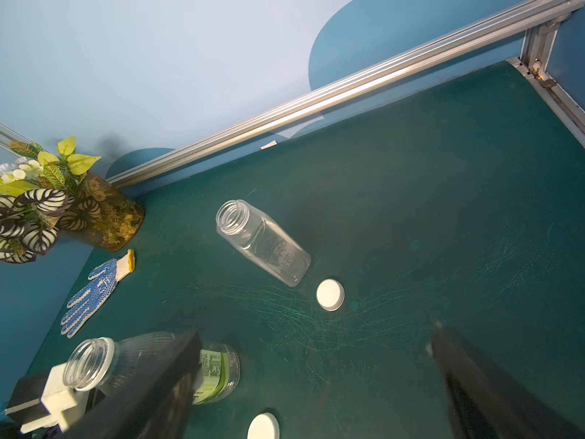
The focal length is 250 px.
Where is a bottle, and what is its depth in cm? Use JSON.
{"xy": [247, 227], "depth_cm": 30.5}
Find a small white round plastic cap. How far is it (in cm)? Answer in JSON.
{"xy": [264, 424], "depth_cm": 31.4}
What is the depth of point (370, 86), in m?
0.487
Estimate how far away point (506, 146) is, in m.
0.377
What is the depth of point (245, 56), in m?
0.480
